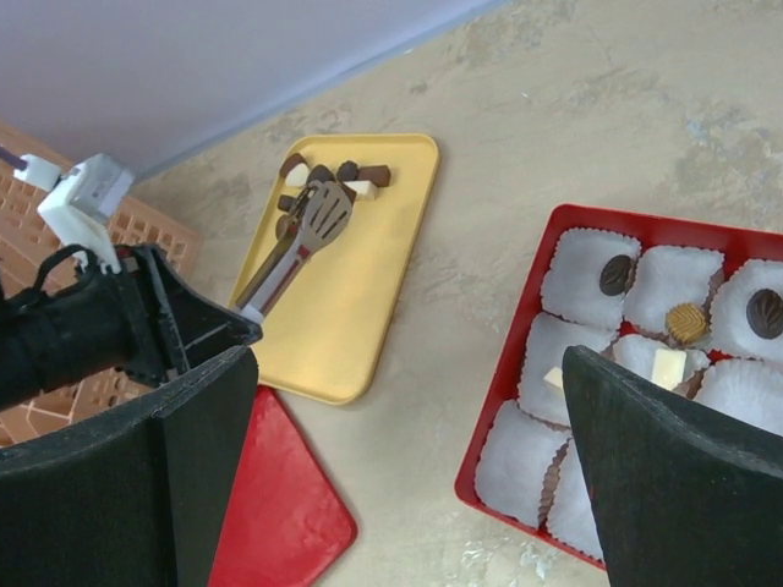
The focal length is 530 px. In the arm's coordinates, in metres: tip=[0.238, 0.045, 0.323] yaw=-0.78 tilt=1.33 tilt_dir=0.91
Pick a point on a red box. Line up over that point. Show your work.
Red box: at (744, 245)
Going straight down, the gripper lands at: (591, 467)
Gap right in the picture ~ 0.134 m
Gap up in the picture ~ 0.147 m
Picture right, in the arm's axes = (cos(yaw), sin(yaw)) = (cos(-0.78), sin(-0.78)) = (0.711, -0.703)
Picture up, in the arm's axes = (-sin(yaw), cos(yaw)) = (0.703, 0.711)
Move = gap right * picture right + gap up * picture up = 0.134 * (0.711, -0.703) + 0.147 * (0.703, 0.711) = (0.199, 0.010) m
Goal = tip + move = (0.238, 0.045) + (0.199, 0.010) = (0.437, 0.055) m
Distance to move = sqrt(0.199**2 + 0.010**2) = 0.199 m
Lined up before moving (within 0.02 m)? 0.199 >= 0.02, so no
